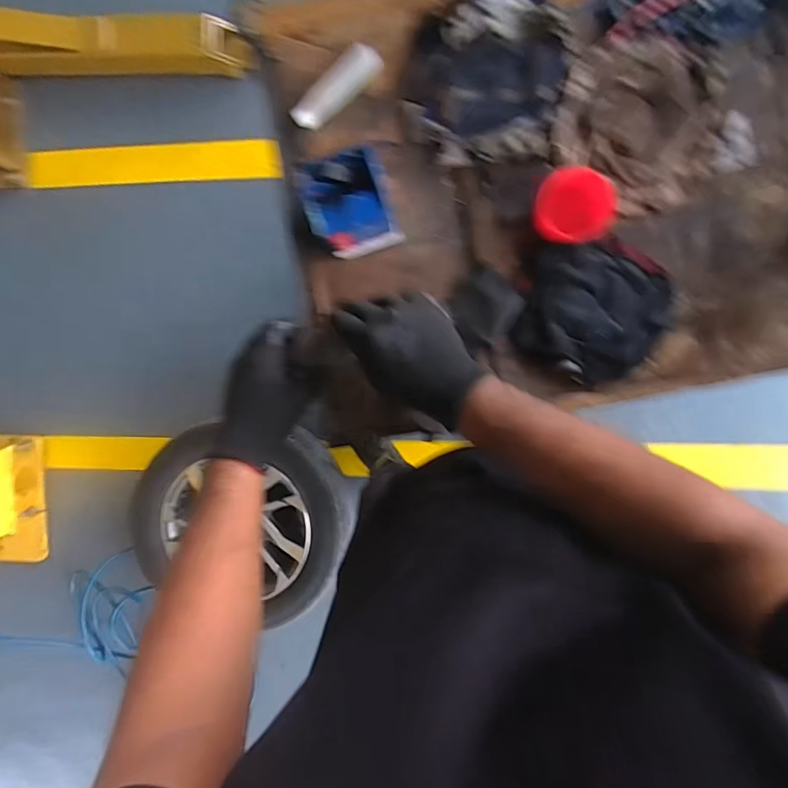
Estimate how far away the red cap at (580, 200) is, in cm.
48.3
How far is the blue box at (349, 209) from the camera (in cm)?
50.8
